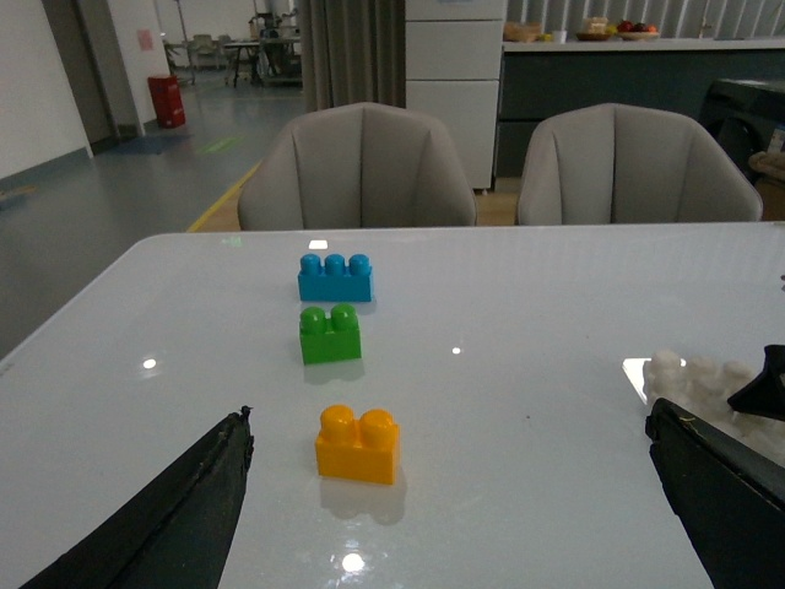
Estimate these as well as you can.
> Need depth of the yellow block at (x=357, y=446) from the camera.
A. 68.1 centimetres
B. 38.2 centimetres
B
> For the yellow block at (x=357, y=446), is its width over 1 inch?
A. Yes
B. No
A
